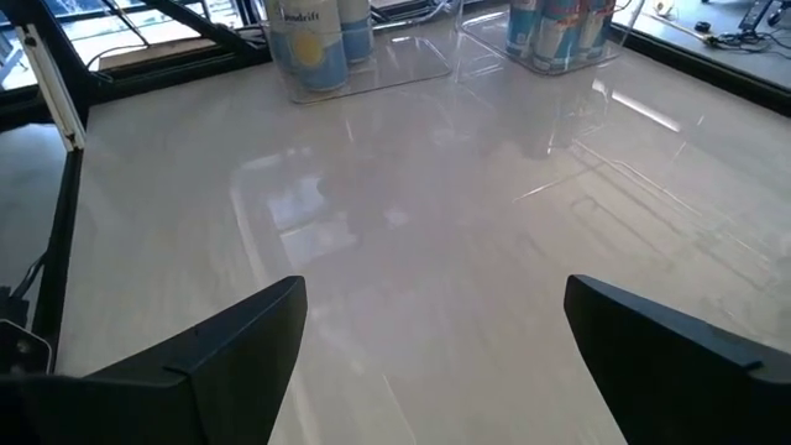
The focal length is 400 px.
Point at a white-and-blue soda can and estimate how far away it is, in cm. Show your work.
Location: (312, 20)
Edges: (289, 47), (341, 39)
Apparent size = sqrt((341 - 289)**2 + (47 - 39)**2) = 53 px
Actual size ~ 6.4 cm
Distance = focal length * actual size / apparent size = 400 * 6.4 / 53 = 48.3 cm
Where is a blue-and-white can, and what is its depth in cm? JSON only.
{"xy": [355, 37], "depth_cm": 50.7}
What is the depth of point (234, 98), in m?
0.543
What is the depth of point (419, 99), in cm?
51.2
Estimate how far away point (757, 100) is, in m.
0.469
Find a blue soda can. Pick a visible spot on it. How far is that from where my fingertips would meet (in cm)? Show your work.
Where the fingertips would meet: pixel (441, 292), depth ~ 10.9 cm
Blue soda can: pixel (553, 45), depth ~ 51.2 cm
Forward = object depth - fingertip depth = 51.2 - 10.9 = 40.3 cm
Right of the fingertips ~ 18.3 cm
Down from the fingertips ~ -24.7 cm
Straight-line distance = sqrt(forward**2 + right**2 + down**2) = sqrt(40.3**2 + 18.3**2 + (-24.7)**2) = 50.7 cm
